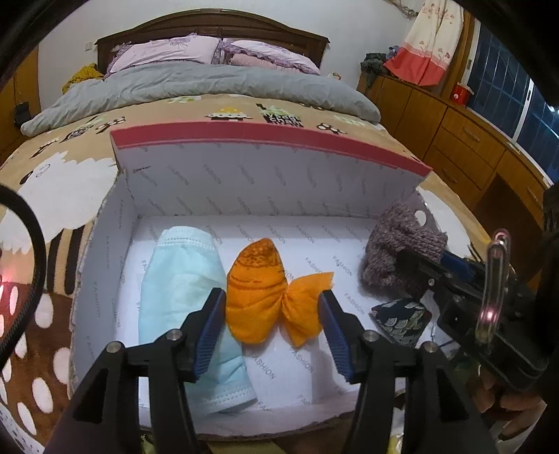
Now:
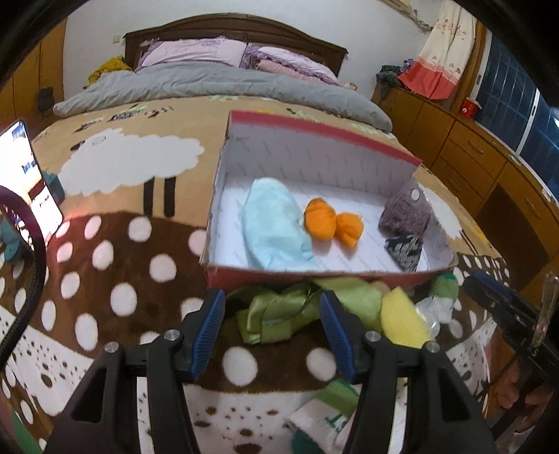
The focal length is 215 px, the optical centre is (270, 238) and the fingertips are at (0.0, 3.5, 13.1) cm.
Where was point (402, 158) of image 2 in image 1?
[403, 166]
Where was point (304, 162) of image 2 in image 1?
[243, 188]
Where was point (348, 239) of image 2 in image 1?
[297, 338]
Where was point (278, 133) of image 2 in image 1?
[188, 152]
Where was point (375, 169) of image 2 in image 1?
[360, 185]
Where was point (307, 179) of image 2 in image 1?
[253, 210]
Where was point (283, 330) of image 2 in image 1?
out of view
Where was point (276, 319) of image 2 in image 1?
out of view
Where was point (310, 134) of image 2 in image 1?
[244, 146]
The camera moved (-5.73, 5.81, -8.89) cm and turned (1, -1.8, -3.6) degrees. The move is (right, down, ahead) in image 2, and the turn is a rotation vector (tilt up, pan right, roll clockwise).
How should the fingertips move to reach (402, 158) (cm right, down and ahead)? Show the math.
Match in image 1: (403, 166)
Lens distortion: too large to triangulate
Depth ~ 24.1 cm
Right of the camera ~ 18.4 cm
Down from the camera ~ -11.2 cm
From the fingertips = (right, down, depth) - fingertips = (18.4, -11.2, 24.1) - (0.0, 3.5, 13.1) = (18.4, -14.7, 11.0) cm
Would the fingertips close on that exact spot? no
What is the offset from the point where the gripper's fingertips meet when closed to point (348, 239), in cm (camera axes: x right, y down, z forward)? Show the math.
Match in image 1: (297, 338)
Lens distortion: small
With the camera's turn undone = (297, 338) rotated by (-1, 1.8, 3.6) degrees = (298, 345)
Disparity in y = 345 - 239 = 106 px
Pixels from centre = 345 - 238 = 107 px
Depth = (focal length * move down - pixels from centre * move ahead) / disparity = (215 * 5.81 - 107 * (-8.89)) / 106 = (1249.15 - (-951.23)) / 106 = 2200.38 / 106 = 20.8 cm
Right of the camera ~ 7.9 cm
Down from the camera ~ 0.0 cm
From the fingertips = (right, down, depth) - fingertips = (7.9, 0.0, 20.8) - (0.0, 3.5, 13.1) = (7.9, -3.5, 7.7) cm
Would the fingertips close on that exact spot? no
